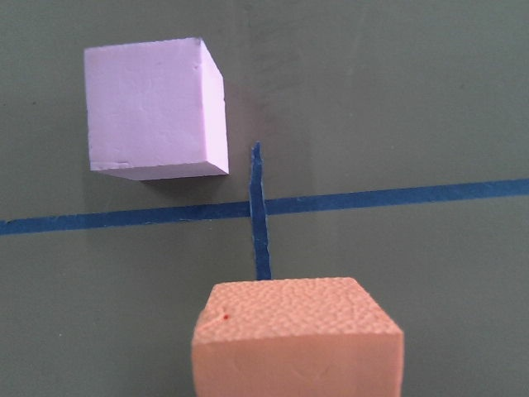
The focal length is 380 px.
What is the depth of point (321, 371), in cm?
10.0
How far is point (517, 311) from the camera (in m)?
0.23
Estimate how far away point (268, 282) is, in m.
0.14
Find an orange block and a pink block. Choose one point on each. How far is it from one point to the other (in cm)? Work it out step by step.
Orange block: at (297, 334), depth ≈ 10.0 cm
Pink block: at (158, 107), depth ≈ 18.8 cm
Difference in the image plane ≈ 10.1 cm
Depth difference = 18.8 - 10.0 = 8.8 cm
Distance = √(difference in the image plane² + depth difference²) = √(10.1² + 8.8²) = 13.4 cm
